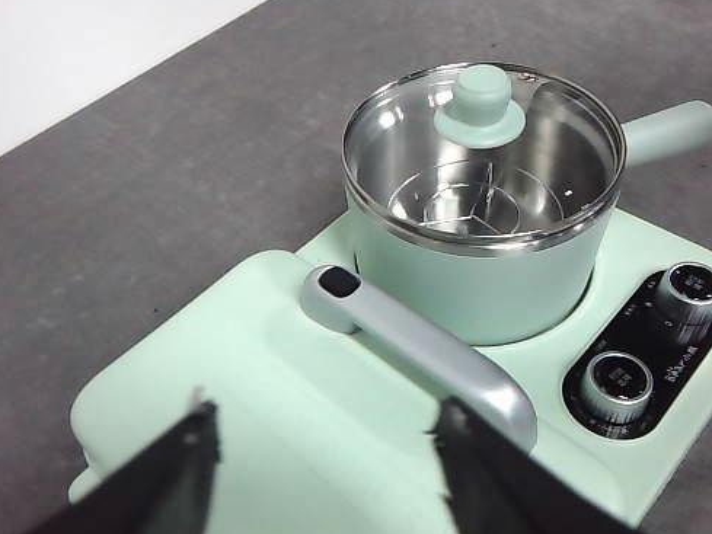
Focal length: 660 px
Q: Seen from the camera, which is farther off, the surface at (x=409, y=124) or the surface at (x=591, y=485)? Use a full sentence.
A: Of the surface at (x=409, y=124) and the surface at (x=591, y=485), the one farther from the camera is the surface at (x=409, y=124).
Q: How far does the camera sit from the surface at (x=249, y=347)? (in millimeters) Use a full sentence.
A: The camera sees the surface at (x=249, y=347) at a depth of 369 millimeters.
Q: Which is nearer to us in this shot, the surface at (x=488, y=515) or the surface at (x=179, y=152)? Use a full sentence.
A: Between the surface at (x=179, y=152) and the surface at (x=488, y=515), the nearer to the camera turns out to be the surface at (x=488, y=515).
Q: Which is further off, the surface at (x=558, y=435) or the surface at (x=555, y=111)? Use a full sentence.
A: From the camera's viewpoint, the farther of the surface at (x=558, y=435) and the surface at (x=555, y=111) is the surface at (x=555, y=111).
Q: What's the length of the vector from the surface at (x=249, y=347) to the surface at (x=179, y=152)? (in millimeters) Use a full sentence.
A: The vector from the surface at (x=249, y=347) to the surface at (x=179, y=152) has a length of 326 millimeters.
